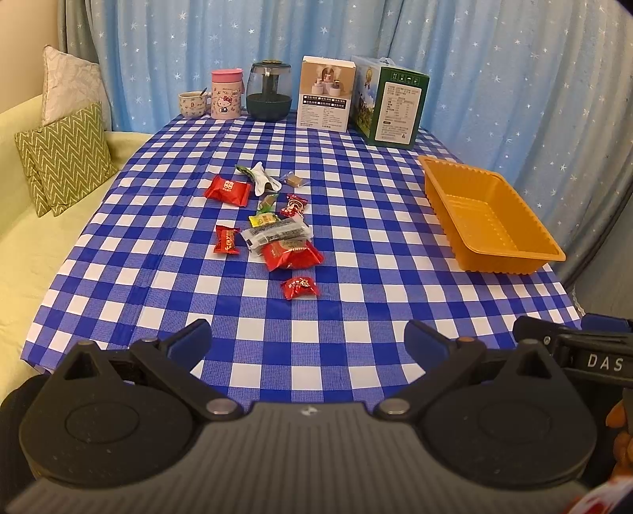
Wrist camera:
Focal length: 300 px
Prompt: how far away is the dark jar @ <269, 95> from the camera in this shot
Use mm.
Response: about 719mm

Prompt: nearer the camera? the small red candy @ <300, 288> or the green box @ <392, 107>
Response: the small red candy

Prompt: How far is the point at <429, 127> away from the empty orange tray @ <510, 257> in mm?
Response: about 758mm

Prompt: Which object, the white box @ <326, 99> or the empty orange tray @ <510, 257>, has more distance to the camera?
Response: the white box

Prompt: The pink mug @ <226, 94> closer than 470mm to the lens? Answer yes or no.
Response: no

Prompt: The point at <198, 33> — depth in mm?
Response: about 838mm

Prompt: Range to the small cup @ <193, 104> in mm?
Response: about 705mm

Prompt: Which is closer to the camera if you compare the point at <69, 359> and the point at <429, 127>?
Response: the point at <69, 359>

